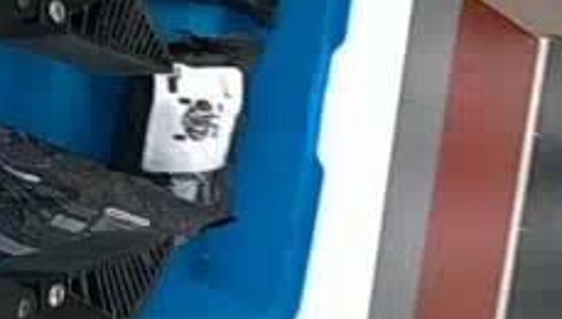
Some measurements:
Input: Camera distance of the point at (50, 106)? Measure in centimeters.
Output: 31
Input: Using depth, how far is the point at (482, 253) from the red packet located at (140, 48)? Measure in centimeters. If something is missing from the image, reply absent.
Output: absent
